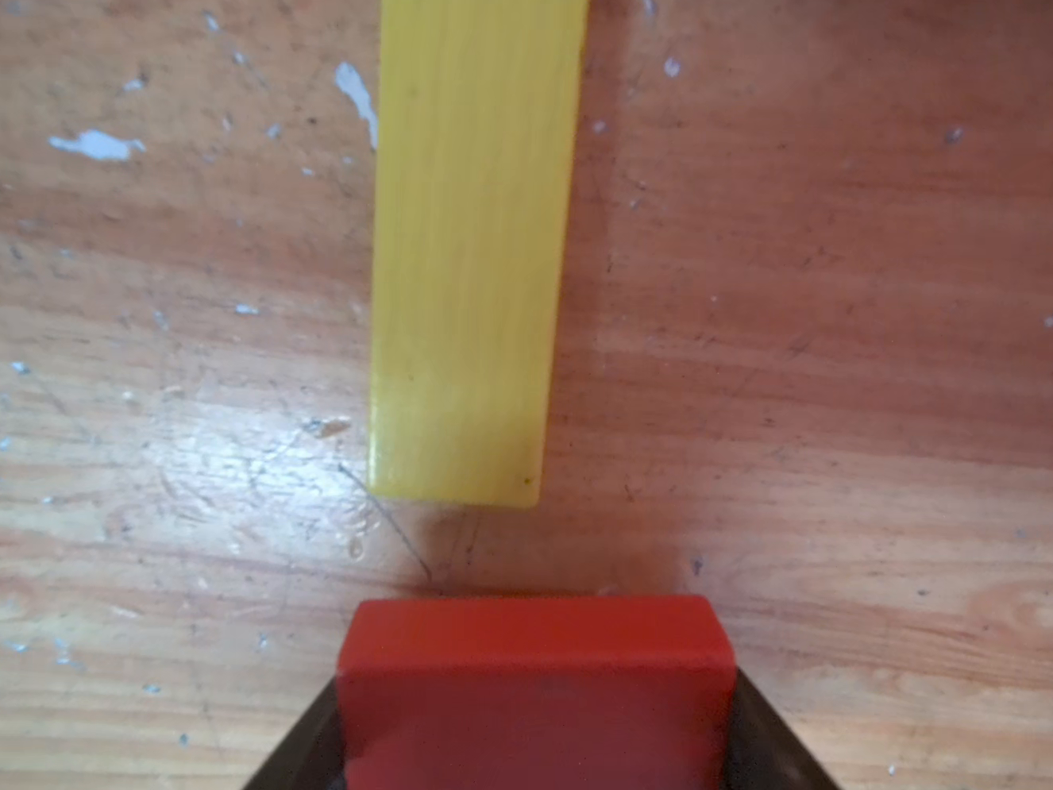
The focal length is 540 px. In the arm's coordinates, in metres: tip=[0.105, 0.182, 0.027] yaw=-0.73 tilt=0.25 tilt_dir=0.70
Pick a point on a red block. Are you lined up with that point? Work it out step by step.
Red block: pixel (534, 663)
Going straight down, the gripper lands at: (542, 698)
Offset right in the image ≈ -0.002 m
Offset up in the image ≈ 0.017 m
Image right, in the arm's axes = (cos(yaw), sin(yaw)) = (cos(-0.73), sin(-0.73)) = (0.745, -0.667)
Image up, in the arm's axes = (-sin(yaw), cos(yaw)) = (0.667, 0.745)
Move = offset right · image right + offset up · image up = -0.002 · (0.745, -0.667) + 0.017 · (0.667, 0.745) = (0.010, 0.014) m
New position = tip + move = (0.105, 0.182) + (0.010, 0.014) = (0.115, 0.196) m
Length of the move = √(0.010² + 0.014²) = 0.017 m
Lined up (within 0.02 m)? 0.017 < 0.02, so yes
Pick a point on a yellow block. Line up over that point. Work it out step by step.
Yellow block: pixel (475, 217)
Going straight down, the gripper lands at: (542, 698)
Offset right in the image ≈ -0.011 m
Offset up in the image ≈ 0.076 m
Image right, in the arm's axes = (cos(yaw), sin(yaw)) = (cos(-0.73), sin(-0.73)) = (0.745, -0.667)
Image up, in the arm's axes = (-sin(yaw), cos(yaw)) = (0.667, 0.745)
Move = offset right · image right + offset up · image up = -0.011 · (0.745, -0.667) + 0.076 · (0.667, 0.745) = (0.042, 0.064) m
New position = tip + move = (0.105, 0.182) + (0.042, 0.064) = (0.147, 0.246) m
Length of the move = √(0.042² + 0.064²) = 0.077 m
Already lined up (within 0.02 m)? 0.077 ≥ 0.02, so no
